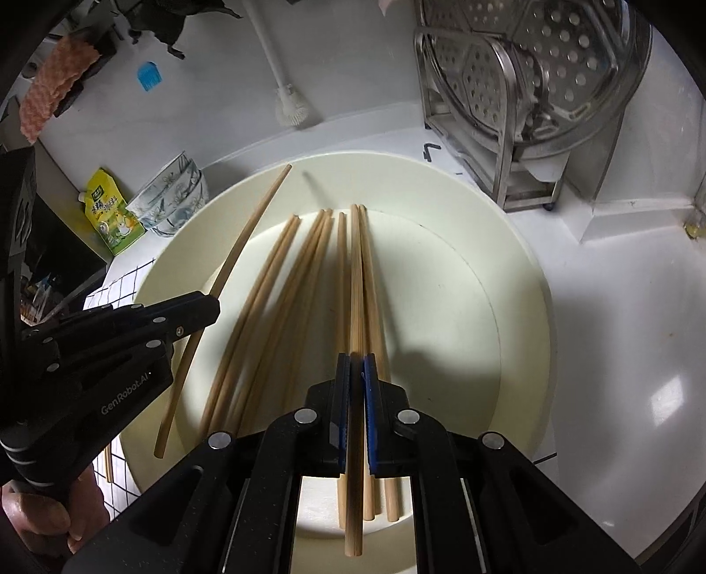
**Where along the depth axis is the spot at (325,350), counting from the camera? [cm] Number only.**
17.5

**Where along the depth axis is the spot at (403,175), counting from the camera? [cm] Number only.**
18.3

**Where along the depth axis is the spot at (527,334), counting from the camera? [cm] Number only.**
11.7

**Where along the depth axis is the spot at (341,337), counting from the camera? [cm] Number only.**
17.4

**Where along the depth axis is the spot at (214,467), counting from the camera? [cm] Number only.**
5.3

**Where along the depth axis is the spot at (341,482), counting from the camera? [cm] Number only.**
12.9

